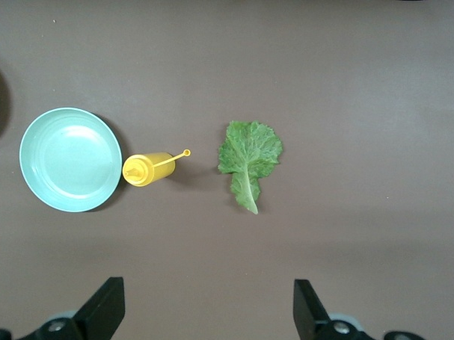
Which side of the photo is the yellow squeeze bottle near x=148, y=168 not on, right or left? -> right
Quick one: tapping the yellow squeeze bottle near x=148, y=168 to move it farther from the leaf. left or right side, as seen in the image? -> right
Would a sideways shift to the camera's right take the gripper toward or away from the leaf? -> toward
